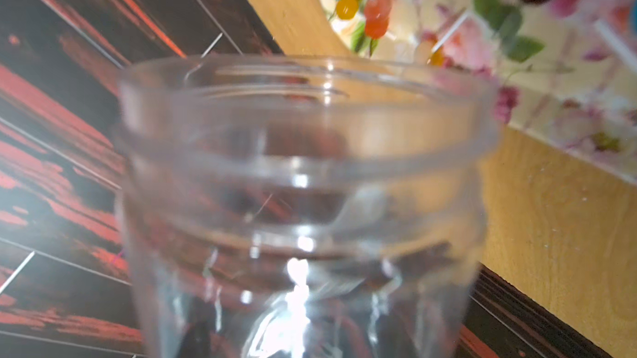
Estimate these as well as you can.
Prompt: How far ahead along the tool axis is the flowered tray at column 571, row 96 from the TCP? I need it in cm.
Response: 5.9 centimetres

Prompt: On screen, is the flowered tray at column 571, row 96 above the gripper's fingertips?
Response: yes

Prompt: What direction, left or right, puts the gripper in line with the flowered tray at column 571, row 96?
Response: right

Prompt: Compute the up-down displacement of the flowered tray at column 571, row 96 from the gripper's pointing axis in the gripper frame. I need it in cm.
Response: up: 5.6 centimetres

